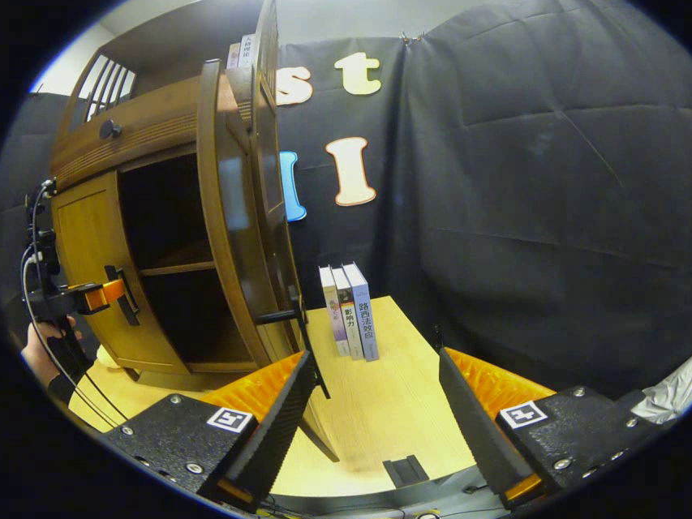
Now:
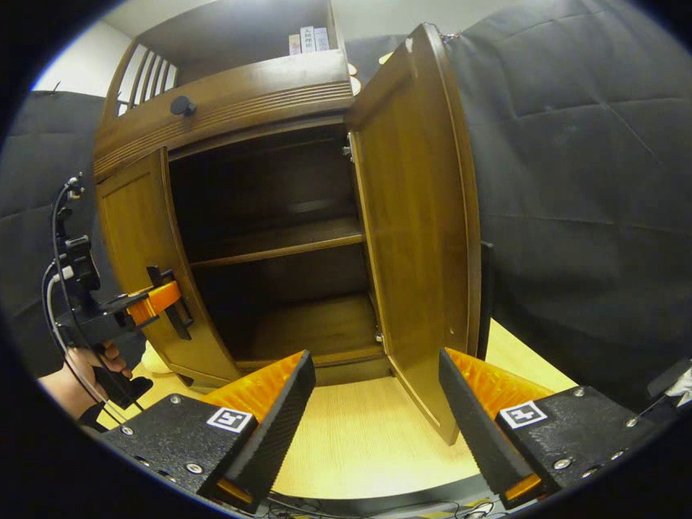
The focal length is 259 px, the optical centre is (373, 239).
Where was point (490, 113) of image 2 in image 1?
[440, 122]
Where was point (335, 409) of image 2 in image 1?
hidden
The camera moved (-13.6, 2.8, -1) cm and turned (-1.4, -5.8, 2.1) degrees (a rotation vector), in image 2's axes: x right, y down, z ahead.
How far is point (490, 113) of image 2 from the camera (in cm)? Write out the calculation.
Same point in image 1: (440, 122)
Lens distortion: too large to triangulate
Depth ≈ 80.9 cm
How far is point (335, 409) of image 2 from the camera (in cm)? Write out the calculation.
Same point in image 1: hidden, so can't triangulate
Depth ≈ 41.5 cm
